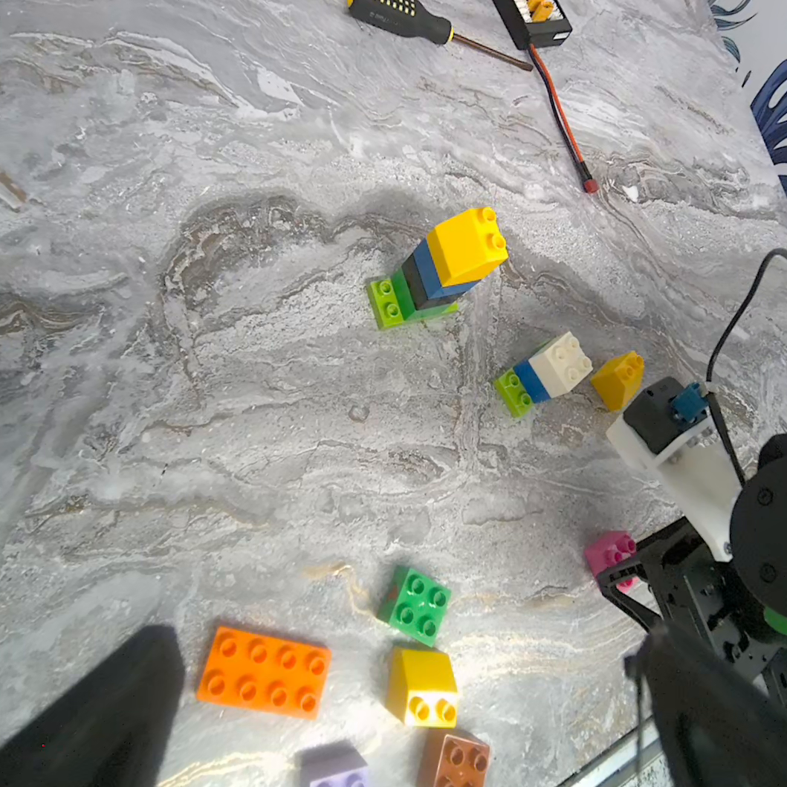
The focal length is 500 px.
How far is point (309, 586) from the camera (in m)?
0.289
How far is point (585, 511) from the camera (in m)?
0.383
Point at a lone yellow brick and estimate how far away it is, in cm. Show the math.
Location: (617, 380)
Edges: (600, 399), (643, 359)
Apparent span = sqrt((643 - 600)**2 + (399 - 359)**2) = 59 px
Actual span ~ 4.7 cm
Distance = focal length * actual span / apparent span = 500 * 4.7 / 59 = 39.8 cm
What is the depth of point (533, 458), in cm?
37.7
